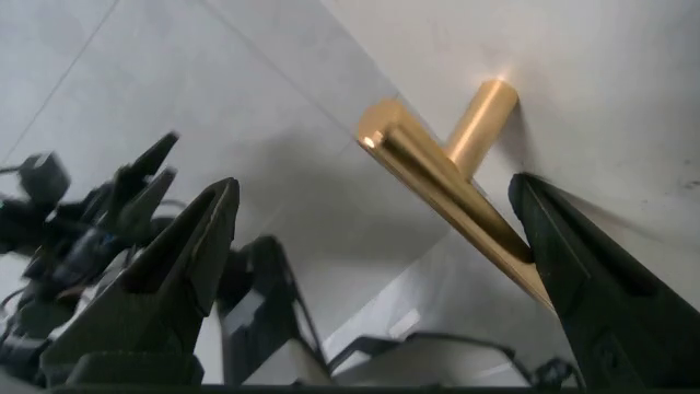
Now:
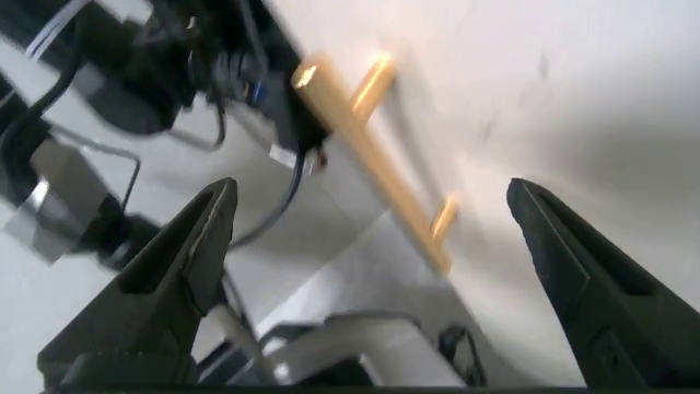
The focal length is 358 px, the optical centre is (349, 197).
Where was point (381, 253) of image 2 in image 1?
[471, 258]
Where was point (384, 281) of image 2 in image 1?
[475, 291]
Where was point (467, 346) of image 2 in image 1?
[579, 378]
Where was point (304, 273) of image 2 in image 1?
[389, 276]
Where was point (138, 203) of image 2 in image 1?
hidden
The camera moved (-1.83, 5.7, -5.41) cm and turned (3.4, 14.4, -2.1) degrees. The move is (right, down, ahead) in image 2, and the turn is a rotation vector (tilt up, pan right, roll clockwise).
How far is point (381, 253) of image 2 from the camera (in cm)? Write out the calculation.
Match in image 1: (471, 258)
Lens distortion: small
With the camera's turn undone = (471, 258) rotated by (-3.4, -14.4, 2.1) degrees = (375, 279)
Parallax in y = 279 − 253 = 26 px
Pixels from centre = 279 − 197 = 82 px
Depth = (focal length × move down − pixels from centre × move ahead) ÷ parallax = (358 × 5.7 − 82 × (-5.41)) ÷ 26 = (2040.6 − (-443.62)) ÷ 26 = 2484.22 ÷ 26 = 95.5 cm
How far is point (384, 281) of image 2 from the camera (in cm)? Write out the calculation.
Match in image 1: (475, 291)
Lens distortion: small
With the camera's turn undone = (475, 291) rotated by (-3.4, -14.4, 2.1) degrees = (378, 311)
Parallax in y = 311 − 281 = 30 px
Pixels from centre = 311 − 197 = 114 px
Depth = (focal length × move down − pixels from centre × move ahead) ÷ parallax = (358 × 5.7 − 114 × (-5.41)) ÷ 30 = (2040.6 − (-616.74)) ÷ 30 = 2657.34 ÷ 30 = 88.6 cm
